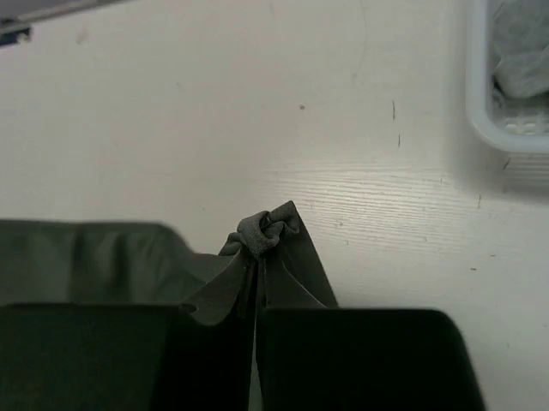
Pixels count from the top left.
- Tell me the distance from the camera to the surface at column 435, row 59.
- I'd estimate 0.371 metres.
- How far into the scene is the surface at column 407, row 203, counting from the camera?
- I'd say 0.360 metres.
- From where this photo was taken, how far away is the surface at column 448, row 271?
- Depth: 0.337 metres.
